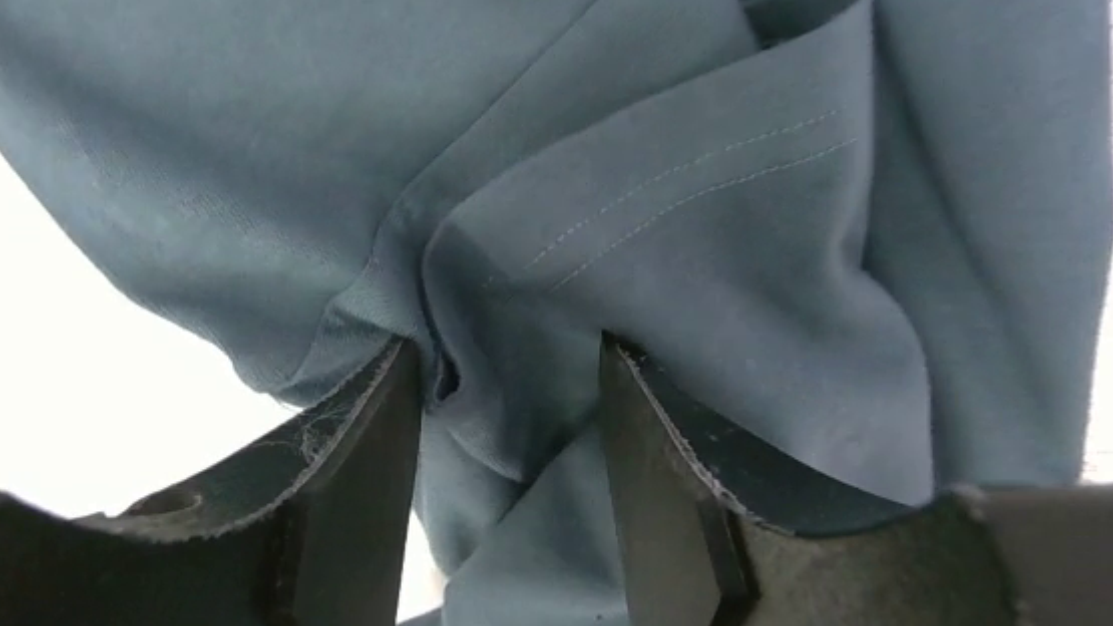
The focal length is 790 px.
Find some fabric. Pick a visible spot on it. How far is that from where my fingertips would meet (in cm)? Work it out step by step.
Where the fingertips would meet: pixel (507, 358), depth ≈ 14.9 cm
Fabric: pixel (710, 65), depth ≈ 13.7 cm
Ahead = object depth − fingertip depth = 13.7 − 14.9 = -1.2 cm
Right of the fingertips ≈ 3.6 cm
Down from the fingertips ≈ -5.3 cm
Total distance = √(ahead² + right² + down²) = √((-1.2)² + 3.6² + (-5.3)²) = 6.5 cm
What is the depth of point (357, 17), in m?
0.133
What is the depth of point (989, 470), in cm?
17.5
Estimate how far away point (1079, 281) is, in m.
0.144
